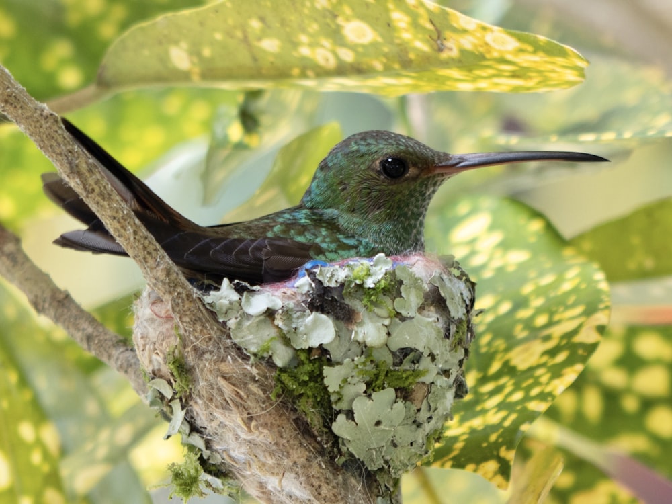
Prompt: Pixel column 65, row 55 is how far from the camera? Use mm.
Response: Maybe 165 millimeters.

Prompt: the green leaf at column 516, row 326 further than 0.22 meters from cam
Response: no

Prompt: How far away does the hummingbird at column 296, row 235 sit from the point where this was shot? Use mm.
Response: I'd estimate 133 millimeters.

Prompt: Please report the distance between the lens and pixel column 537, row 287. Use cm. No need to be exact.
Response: 14 centimeters, roughly.

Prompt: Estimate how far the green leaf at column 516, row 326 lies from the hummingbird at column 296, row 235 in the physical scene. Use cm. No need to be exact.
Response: About 3 centimeters, straight-line.

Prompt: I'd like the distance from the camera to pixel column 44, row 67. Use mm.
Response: Around 163 millimeters.

